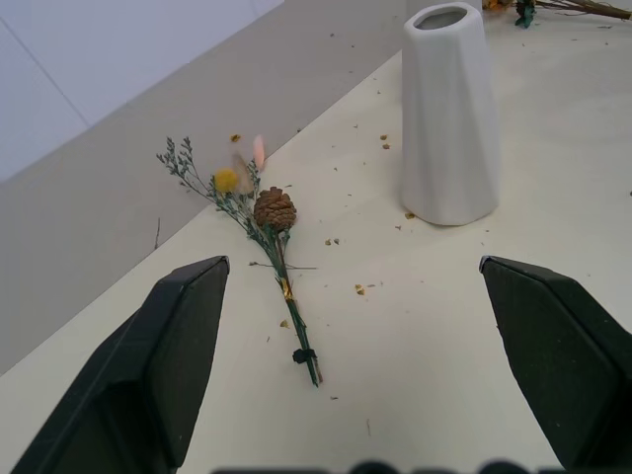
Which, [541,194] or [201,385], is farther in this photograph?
[541,194]

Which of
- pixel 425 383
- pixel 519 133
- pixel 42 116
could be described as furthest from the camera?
pixel 42 116

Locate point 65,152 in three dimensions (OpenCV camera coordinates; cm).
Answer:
(-37.7, -13.0, 57.8)

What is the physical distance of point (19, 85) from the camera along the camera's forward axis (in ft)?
1.795

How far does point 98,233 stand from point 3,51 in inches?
12.98

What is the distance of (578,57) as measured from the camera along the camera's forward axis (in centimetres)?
38.9

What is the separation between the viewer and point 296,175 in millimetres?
388

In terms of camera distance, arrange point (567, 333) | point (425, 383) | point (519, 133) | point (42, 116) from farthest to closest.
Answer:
point (42, 116) > point (519, 133) > point (425, 383) > point (567, 333)

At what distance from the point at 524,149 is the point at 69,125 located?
2.115ft

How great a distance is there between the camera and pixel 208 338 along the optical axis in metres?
0.089

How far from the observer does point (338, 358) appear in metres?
0.252

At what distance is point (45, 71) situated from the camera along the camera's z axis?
0.561 metres

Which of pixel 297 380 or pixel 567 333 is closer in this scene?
pixel 567 333

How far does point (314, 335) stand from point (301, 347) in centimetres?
1.2

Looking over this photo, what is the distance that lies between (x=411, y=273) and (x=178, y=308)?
22.6 cm

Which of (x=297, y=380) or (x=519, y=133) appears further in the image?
(x=519, y=133)

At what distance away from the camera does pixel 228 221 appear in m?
0.371

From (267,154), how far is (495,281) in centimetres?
35.6

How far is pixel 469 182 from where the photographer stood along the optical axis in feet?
0.901

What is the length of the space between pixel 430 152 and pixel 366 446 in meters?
0.187

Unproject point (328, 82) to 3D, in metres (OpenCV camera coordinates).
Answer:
(0.015, -0.200, 0.496)

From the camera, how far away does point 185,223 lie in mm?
387

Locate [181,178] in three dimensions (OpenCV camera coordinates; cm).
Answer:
(-15.3, -6.9, 44.0)
